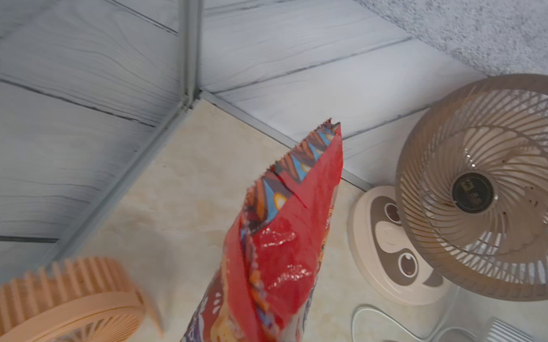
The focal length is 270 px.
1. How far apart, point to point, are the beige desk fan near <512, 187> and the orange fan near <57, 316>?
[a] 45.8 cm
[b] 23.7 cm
[a] 45.8 cm
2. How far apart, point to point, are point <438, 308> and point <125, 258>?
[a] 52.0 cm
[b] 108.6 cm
[a] 52.0 cm
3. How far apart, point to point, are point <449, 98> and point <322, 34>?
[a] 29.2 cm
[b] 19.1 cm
[b] 19.1 cm
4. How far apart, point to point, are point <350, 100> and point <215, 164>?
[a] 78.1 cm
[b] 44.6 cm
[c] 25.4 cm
[c] 25.4 cm
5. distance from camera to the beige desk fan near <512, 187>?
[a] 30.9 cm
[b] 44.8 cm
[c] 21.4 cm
[a] 30.9 cm
